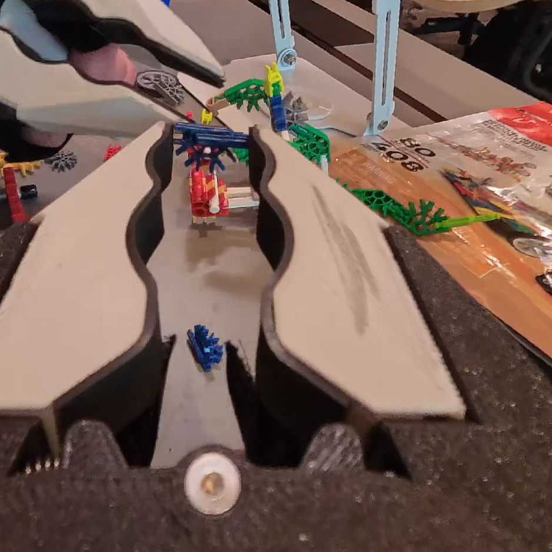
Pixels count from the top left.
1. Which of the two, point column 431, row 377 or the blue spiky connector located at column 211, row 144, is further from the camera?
the blue spiky connector located at column 211, row 144
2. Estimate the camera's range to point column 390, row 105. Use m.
approximately 0.396 m
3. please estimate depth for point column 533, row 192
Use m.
approximately 0.410 m
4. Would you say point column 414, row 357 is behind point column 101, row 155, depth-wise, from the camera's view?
no
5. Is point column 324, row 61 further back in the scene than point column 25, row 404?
yes
